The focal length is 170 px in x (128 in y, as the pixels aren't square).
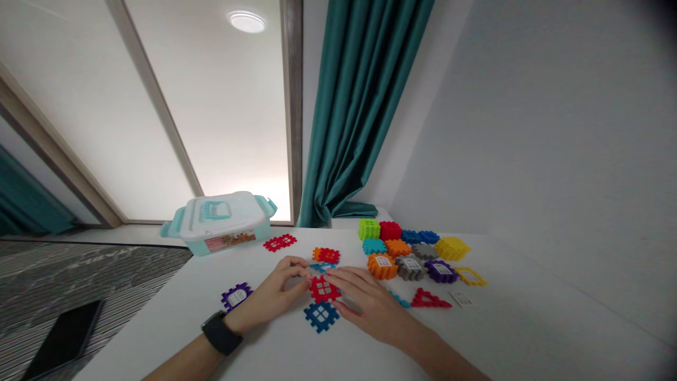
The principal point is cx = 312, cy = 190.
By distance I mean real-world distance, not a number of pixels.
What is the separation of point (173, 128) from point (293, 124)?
746 millimetres

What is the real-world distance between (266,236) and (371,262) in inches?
11.97

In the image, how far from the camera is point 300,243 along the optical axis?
492mm

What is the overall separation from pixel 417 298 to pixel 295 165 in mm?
932

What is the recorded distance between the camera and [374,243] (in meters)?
0.446

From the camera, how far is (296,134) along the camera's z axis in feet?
3.074

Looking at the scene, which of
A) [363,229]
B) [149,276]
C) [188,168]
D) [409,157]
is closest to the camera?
[363,229]

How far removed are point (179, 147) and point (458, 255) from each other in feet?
5.004

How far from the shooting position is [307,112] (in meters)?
0.885

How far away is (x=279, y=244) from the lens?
1.573ft

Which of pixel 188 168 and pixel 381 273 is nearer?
pixel 381 273

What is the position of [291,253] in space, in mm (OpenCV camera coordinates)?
(-59, 231, 454)

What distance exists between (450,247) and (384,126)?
26.82 inches

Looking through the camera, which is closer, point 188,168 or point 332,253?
point 332,253

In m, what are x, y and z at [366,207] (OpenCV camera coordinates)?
(0.377, 0.164, 1.165)

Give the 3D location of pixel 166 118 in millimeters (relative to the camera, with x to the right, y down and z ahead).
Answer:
(-837, -544, 945)

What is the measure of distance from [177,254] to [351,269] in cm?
71.6

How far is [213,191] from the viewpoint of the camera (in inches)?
60.60

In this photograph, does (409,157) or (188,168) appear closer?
(409,157)

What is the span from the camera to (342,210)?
110.4 centimetres

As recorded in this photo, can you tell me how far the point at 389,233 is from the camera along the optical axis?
477 mm

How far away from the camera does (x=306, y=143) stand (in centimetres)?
97.2

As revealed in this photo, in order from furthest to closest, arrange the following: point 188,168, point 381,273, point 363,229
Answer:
point 188,168 → point 363,229 → point 381,273
